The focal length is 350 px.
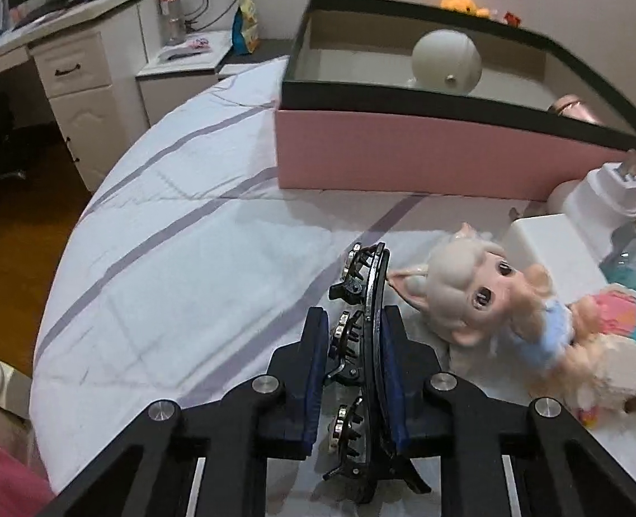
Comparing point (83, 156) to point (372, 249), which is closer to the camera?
point (372, 249)

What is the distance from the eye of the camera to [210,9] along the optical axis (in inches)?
41.87

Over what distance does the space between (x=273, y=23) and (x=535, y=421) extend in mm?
1467

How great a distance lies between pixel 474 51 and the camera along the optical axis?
0.160 meters

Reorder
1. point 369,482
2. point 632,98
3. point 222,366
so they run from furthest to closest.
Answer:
point 632,98 > point 222,366 > point 369,482

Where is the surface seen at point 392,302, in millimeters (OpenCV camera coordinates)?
(29, 17, 132)

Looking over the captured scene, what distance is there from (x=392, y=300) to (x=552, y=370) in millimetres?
67

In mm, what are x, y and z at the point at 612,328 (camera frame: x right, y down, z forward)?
(116, 32, 99)

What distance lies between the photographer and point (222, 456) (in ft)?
0.182

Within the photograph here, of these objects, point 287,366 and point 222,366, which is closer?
point 287,366

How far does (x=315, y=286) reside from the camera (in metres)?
0.141

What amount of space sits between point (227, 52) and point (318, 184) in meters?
1.135

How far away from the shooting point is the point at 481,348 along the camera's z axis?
0.114 meters

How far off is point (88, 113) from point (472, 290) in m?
1.220

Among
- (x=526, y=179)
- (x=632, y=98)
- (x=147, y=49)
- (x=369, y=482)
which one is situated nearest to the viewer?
(x=369, y=482)

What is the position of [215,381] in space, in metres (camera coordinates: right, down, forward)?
(-0.037, 0.044, 0.114)

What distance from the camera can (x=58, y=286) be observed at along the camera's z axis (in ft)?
0.447

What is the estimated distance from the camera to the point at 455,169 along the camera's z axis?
0.544ft

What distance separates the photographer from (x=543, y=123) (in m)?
0.139

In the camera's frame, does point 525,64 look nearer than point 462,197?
No

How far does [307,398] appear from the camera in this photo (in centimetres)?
7.5

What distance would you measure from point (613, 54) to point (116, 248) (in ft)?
6.587

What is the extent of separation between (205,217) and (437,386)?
130mm
